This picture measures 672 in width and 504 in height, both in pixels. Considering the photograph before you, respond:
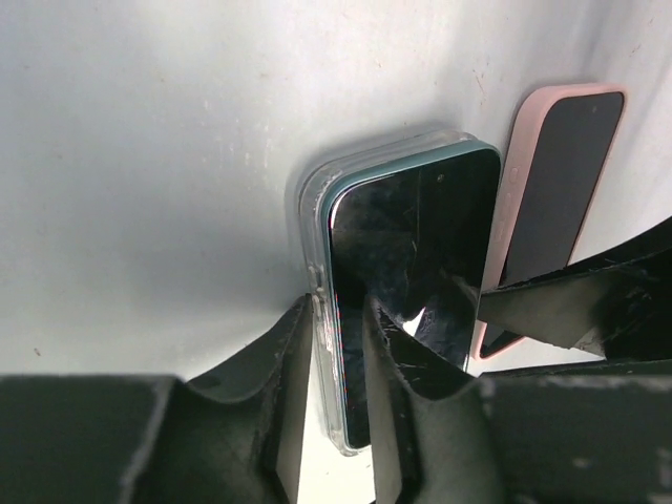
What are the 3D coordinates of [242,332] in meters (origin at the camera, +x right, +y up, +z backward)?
(-0.033, -0.026, -0.139)

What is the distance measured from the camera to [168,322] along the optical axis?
12.1 cm

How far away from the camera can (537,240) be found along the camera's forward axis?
21.1 centimetres

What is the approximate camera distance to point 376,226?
0.133m

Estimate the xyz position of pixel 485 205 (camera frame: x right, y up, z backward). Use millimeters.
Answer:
(54, 19, -152)

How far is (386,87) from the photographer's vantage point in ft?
0.424

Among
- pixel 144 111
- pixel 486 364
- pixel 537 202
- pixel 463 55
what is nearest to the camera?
pixel 144 111

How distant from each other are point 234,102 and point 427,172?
65 millimetres

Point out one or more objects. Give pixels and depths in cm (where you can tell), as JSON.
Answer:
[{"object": "pink-cased phone", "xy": [551, 179], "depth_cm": 19.2}, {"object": "clear phone case", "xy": [308, 205]}]

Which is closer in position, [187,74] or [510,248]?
[187,74]

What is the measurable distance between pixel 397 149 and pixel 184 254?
0.075 meters

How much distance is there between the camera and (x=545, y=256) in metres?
0.225

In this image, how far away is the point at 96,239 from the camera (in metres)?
0.099

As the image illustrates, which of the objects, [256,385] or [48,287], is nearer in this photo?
[256,385]

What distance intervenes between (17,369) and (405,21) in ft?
0.468

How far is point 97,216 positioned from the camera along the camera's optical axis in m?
0.097

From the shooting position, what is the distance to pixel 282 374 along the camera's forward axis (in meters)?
0.080

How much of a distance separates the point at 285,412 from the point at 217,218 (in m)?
0.060
